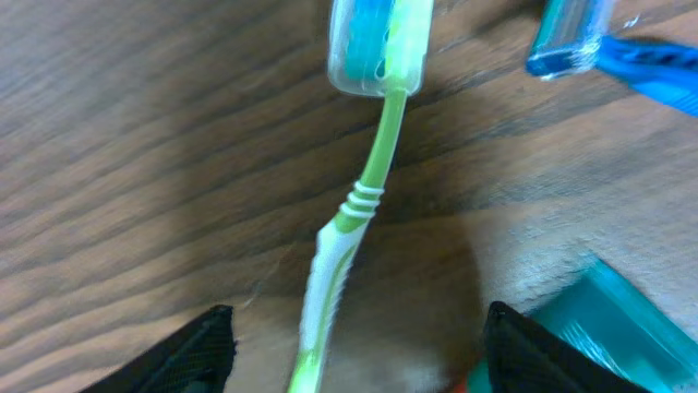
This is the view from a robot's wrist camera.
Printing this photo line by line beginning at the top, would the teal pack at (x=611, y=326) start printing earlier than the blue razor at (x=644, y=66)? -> no
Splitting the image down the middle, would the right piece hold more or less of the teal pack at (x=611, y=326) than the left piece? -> more
